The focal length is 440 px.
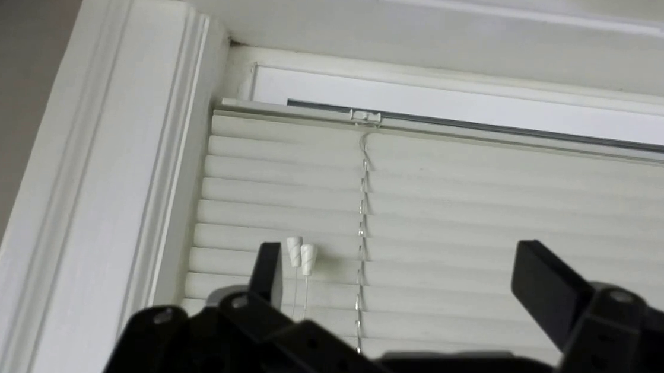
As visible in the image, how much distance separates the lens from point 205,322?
0.365 ft

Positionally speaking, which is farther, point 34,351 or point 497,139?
point 497,139

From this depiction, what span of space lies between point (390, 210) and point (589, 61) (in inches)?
9.44

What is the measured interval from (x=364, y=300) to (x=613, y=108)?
337 millimetres

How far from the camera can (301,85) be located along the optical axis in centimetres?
41.1

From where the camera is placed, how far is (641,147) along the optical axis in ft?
1.469

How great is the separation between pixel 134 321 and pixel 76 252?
217 mm

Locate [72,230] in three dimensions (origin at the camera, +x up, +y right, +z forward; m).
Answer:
(-0.030, -0.174, 0.286)

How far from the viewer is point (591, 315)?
0.102 metres

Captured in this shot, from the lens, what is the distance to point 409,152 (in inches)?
14.42

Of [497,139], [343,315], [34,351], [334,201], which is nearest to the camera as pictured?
[34,351]

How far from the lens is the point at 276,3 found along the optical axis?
0.358 metres

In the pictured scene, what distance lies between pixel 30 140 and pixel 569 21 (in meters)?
0.436

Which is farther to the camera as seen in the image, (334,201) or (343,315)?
(334,201)

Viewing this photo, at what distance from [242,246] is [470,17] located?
261mm

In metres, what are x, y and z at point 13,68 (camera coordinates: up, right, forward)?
(0.092, -0.249, 0.335)

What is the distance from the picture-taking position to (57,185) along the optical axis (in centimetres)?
29.0

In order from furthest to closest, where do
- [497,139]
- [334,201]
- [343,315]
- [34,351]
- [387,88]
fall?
1. [387,88]
2. [497,139]
3. [334,201]
4. [343,315]
5. [34,351]

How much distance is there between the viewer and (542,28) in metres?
0.374

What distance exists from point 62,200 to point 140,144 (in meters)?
0.064

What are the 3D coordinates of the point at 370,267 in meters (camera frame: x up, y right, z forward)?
(-0.063, 0.030, 0.334)

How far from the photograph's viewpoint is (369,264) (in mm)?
335

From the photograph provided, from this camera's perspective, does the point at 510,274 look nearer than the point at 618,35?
Yes
